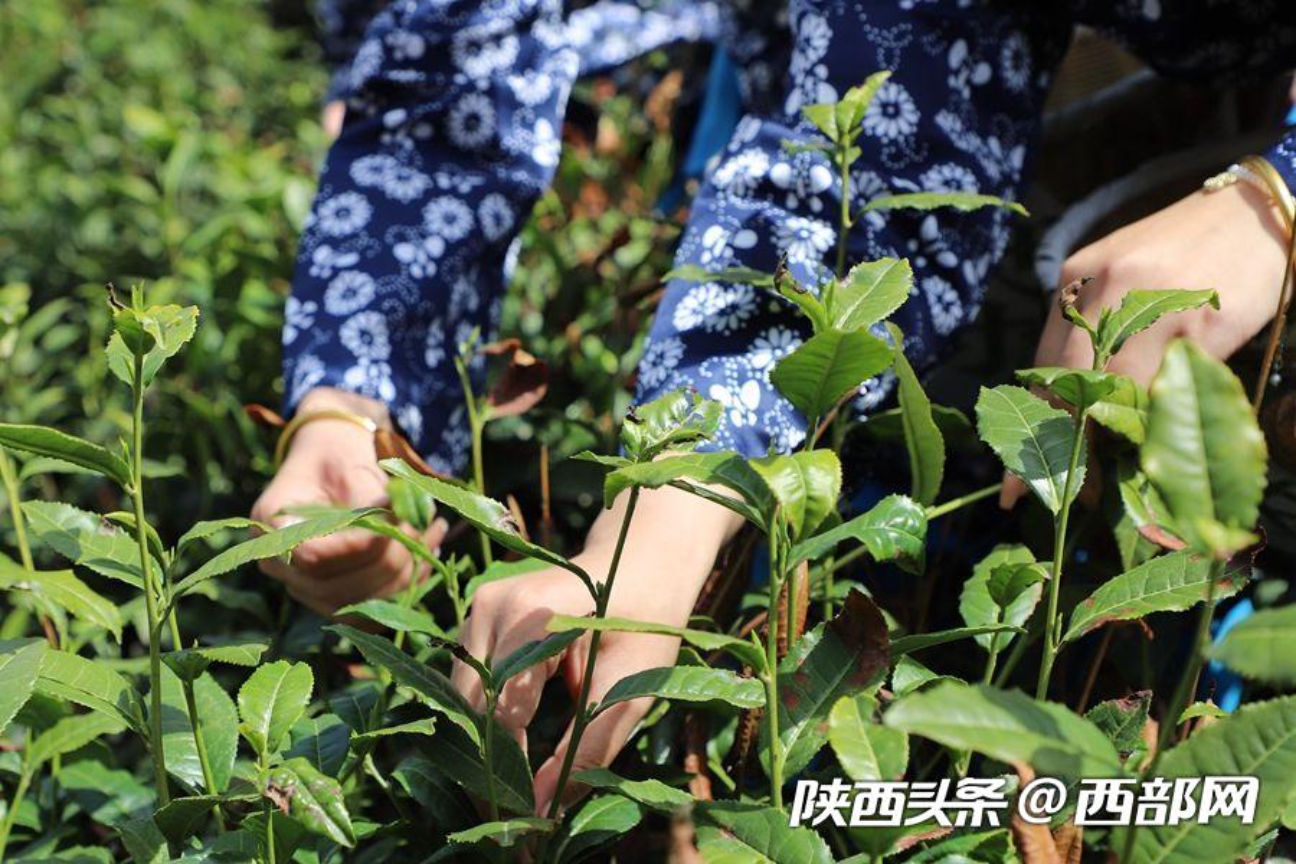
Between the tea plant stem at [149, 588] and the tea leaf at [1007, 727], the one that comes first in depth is the tea leaf.
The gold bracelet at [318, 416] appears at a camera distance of 121 cm.
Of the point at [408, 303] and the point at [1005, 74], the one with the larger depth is the point at [408, 303].
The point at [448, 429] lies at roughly 136 cm from the camera.
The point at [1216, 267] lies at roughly 97 cm from the camera.
